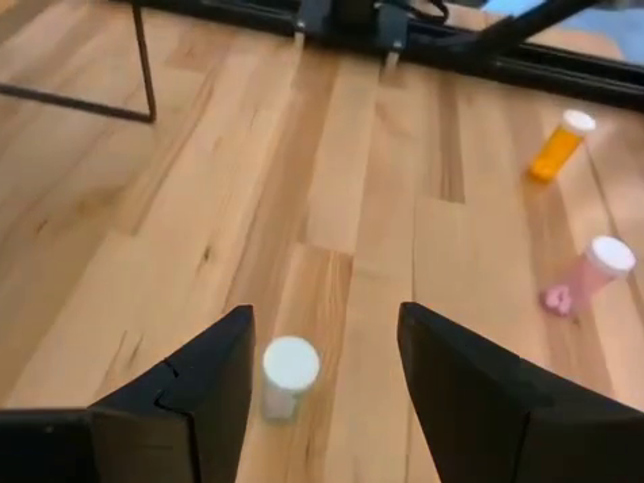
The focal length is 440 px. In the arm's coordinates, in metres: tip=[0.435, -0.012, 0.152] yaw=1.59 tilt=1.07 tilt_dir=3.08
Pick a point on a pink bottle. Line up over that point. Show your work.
Pink bottle: at (604, 263)
Going straight down, the gripper lands at: (268, 477)
Gap right in the picture ≈ 0.198 m
Gap up in the picture ≈ 0.109 m
Picture right, in the arm's axes = (cos(yaw), sin(yaw)) = (cos(1.59), sin(1.59)) = (-0.019, 1.000)
Picture up, in the arm's axes = (-sin(yaw), cos(yaw)) = (-1.000, -0.019)
Move = gap right × picture right + gap up × picture up = 0.198 × (-0.019, 1.000) + 0.109 × (-1.000, -0.019) = (-0.113, 0.196) m
New position = tip + move = (0.435, -0.012) + (-0.113, 0.196) = (0.322, 0.184) m
Distance to move = √((-0.113)² + 0.196²) = 0.226 m
Lined up before the move (within 0.02 m)? 0.226 ≥ 0.02, so no
